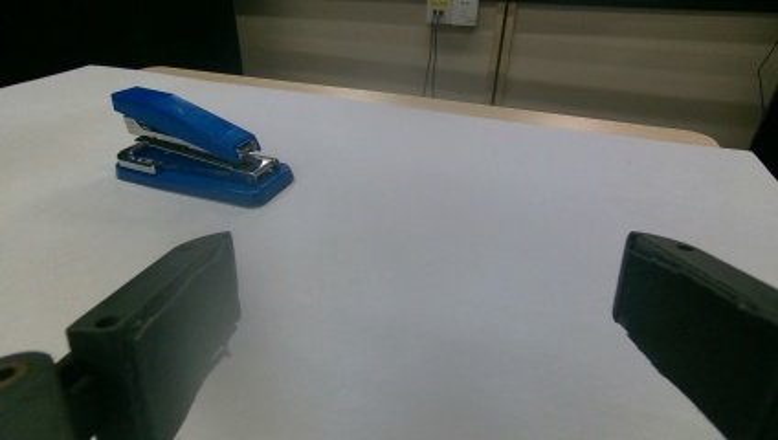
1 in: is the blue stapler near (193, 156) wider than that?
Yes.
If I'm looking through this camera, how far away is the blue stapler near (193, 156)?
10.9 in.
